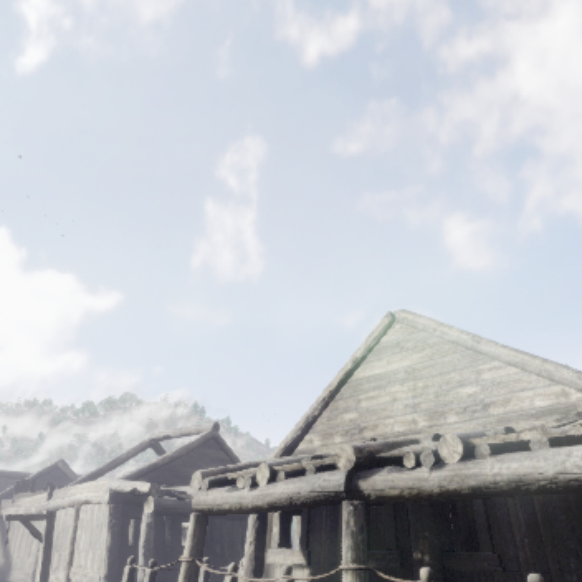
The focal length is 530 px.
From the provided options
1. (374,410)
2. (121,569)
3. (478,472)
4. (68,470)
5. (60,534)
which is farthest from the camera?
(68,470)

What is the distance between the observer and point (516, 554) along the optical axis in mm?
9152

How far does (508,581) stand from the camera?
29.7 ft

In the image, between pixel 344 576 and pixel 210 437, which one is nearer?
pixel 344 576

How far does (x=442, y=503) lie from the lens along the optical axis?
1046cm

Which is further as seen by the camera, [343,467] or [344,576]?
[343,467]

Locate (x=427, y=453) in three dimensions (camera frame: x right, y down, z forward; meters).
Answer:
(2.09, 2.64, 8.43)

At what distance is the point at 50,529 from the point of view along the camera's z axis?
50.1ft

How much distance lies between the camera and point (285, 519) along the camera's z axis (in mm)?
12813

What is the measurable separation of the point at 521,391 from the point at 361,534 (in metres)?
4.08

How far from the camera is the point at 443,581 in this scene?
9497 mm

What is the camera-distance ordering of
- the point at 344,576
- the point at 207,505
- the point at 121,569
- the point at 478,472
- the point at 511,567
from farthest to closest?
1. the point at 121,569
2. the point at 207,505
3. the point at 511,567
4. the point at 344,576
5. the point at 478,472

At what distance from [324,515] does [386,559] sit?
6.51 feet

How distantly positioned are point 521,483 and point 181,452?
15.5 metres

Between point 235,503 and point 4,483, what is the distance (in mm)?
28156

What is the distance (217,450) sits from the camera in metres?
22.1

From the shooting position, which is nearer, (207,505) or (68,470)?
(207,505)

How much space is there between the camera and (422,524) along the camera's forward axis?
9.92 meters

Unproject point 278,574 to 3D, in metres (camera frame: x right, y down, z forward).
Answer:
(-0.34, 6.79, 12.10)

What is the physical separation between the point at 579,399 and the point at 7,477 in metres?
33.9

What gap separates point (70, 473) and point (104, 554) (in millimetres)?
15143

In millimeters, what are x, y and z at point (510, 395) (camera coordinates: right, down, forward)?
(4048, 2087, 10338)

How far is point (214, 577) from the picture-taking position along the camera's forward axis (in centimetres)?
1914
